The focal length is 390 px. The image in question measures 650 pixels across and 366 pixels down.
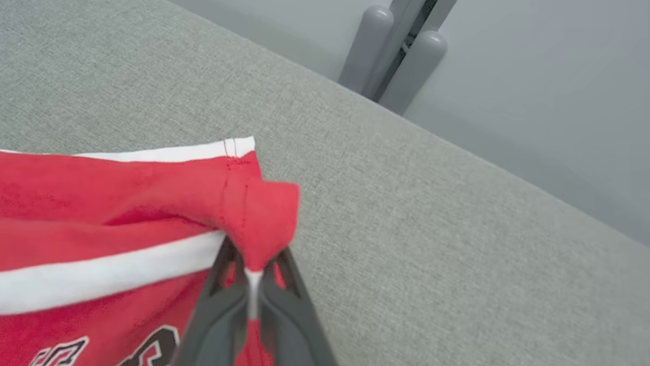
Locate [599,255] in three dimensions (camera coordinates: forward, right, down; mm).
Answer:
(263, 169, 46)

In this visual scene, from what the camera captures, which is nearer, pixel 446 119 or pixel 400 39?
pixel 400 39

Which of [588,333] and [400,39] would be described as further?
[400,39]

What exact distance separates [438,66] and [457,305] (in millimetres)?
386

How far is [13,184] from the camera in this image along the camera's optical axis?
0.165m

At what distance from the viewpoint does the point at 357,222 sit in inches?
8.74

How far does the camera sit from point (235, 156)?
218 mm

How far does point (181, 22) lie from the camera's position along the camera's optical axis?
0.914 ft

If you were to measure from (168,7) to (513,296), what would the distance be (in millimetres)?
299

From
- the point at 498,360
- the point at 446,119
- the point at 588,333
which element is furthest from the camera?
the point at 446,119

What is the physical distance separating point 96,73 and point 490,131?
1.625ft

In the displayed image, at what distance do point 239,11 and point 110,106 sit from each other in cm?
42.7

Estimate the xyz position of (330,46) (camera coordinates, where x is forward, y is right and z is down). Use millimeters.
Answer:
(572, 5, -191)

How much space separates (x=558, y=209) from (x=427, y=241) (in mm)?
105

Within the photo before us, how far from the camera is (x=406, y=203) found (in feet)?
0.785

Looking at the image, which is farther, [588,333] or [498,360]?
[588,333]

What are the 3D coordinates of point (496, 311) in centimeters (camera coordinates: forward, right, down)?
(21.7, 9.1, 6.9)

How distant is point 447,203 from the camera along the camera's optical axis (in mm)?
248

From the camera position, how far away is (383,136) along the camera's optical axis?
267mm

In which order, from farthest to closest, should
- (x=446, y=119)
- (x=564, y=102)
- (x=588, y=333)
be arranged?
(x=446, y=119)
(x=564, y=102)
(x=588, y=333)

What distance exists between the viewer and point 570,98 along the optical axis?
488 mm

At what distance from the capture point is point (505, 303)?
0.727 feet

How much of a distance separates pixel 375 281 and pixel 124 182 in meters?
0.139
